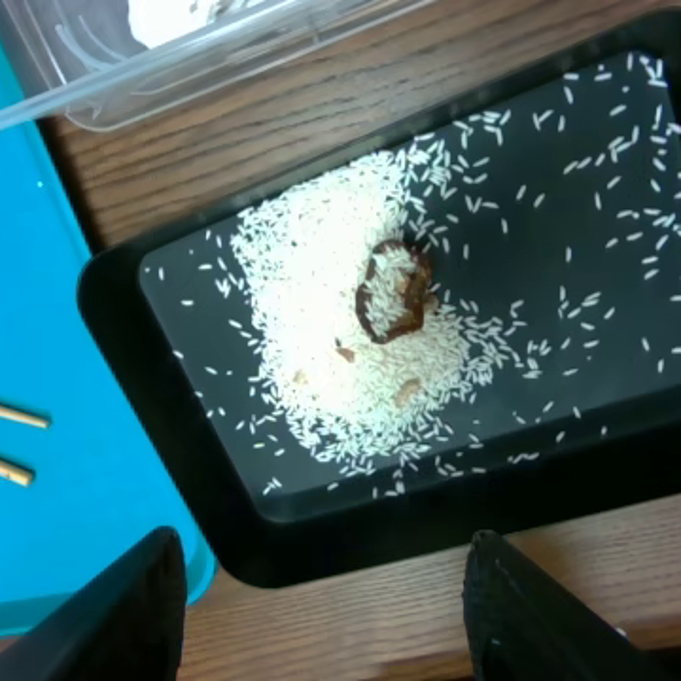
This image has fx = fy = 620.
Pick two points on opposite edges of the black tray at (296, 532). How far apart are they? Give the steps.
True span ≈ 19.0 cm
Edges: (388, 129), (557, 518)
Apparent span = √((557 - 388)² + (518 - 129)²) = 424 px
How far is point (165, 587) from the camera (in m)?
0.09
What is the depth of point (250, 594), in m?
0.37
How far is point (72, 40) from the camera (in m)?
0.27
